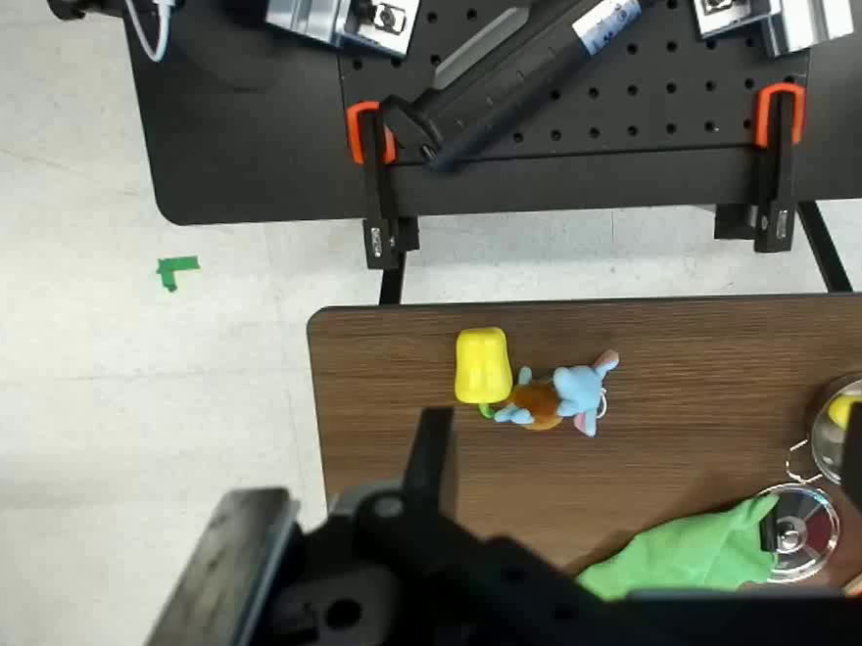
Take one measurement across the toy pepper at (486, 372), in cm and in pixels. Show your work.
Physical size ≈ 3.9 cm
Endpoints: (456, 372), (510, 372)
Size in pixels = 510 − 456 = 54 px
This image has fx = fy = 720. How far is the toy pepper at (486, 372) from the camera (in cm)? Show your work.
Depth = focal length × physical size / size in pixels = 720 × 3.9 / 54 = 52.0 cm
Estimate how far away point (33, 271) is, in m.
1.25
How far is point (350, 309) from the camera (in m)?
0.58
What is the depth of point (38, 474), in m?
1.37
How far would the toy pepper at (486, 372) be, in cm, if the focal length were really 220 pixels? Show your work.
Depth = focal length × physical size / size in pixels = 220 × 3.9 / 54 = 15.9 cm
